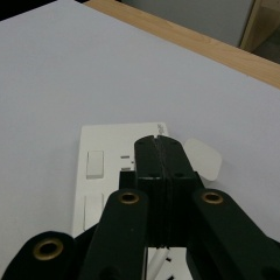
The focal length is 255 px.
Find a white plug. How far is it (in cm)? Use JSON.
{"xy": [203, 157], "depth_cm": 21.2}
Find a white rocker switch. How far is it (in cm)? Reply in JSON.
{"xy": [95, 162], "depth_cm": 22.2}
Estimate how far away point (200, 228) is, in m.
0.067
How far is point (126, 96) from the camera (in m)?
0.319
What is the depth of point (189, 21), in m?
1.423
